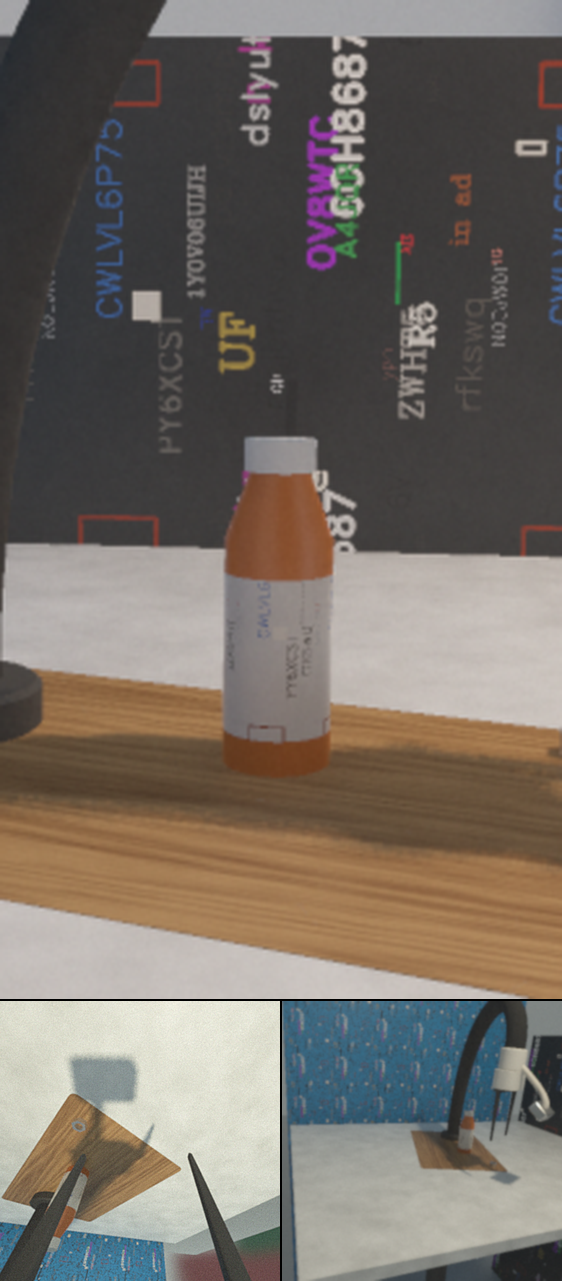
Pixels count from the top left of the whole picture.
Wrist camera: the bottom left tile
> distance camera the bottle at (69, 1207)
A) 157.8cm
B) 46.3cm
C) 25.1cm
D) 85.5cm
C
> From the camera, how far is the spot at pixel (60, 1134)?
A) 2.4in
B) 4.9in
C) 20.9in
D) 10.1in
D
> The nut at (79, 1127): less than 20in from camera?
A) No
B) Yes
B
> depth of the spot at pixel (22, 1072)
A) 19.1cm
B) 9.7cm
A
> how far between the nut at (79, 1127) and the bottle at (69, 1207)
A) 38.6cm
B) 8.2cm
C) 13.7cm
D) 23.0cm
C
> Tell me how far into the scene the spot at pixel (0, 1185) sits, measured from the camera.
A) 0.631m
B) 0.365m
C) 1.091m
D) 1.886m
B
